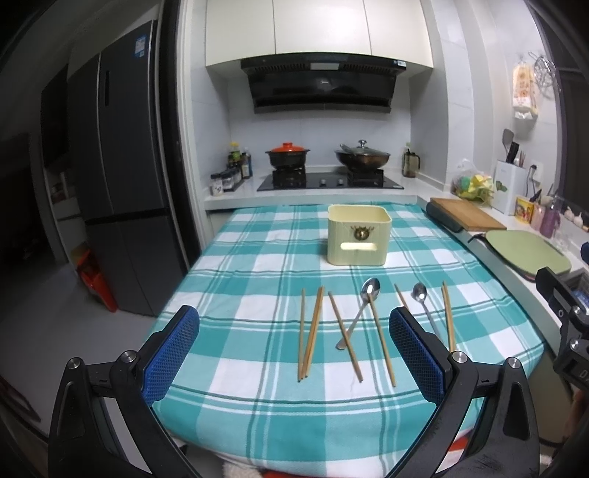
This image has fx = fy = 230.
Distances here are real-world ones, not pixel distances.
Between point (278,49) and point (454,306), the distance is 125.6 centimetres.
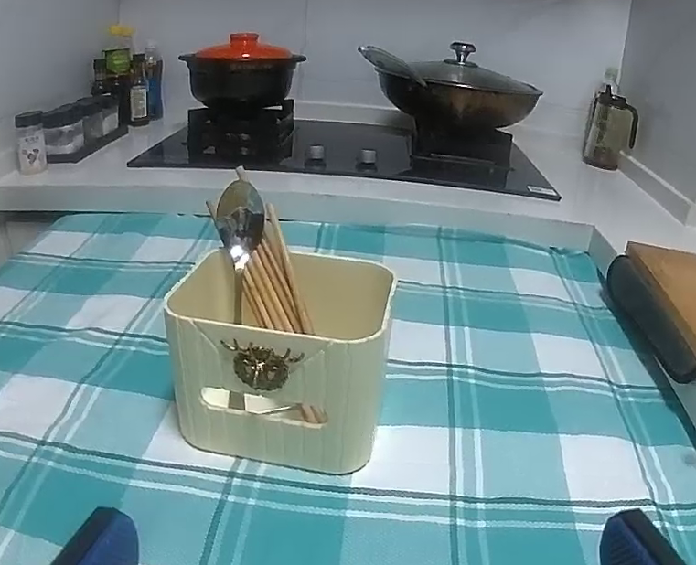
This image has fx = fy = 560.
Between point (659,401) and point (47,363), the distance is 62.8 centimetres.
